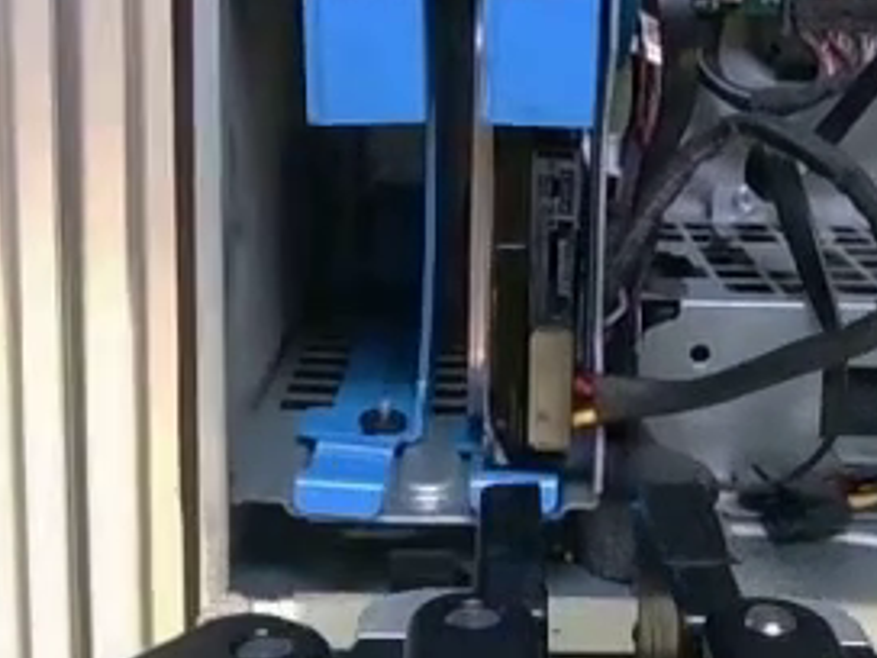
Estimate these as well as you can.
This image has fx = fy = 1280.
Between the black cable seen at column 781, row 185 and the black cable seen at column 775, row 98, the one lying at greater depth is the black cable seen at column 775, row 98.
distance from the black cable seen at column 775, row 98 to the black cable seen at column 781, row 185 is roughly 7 cm
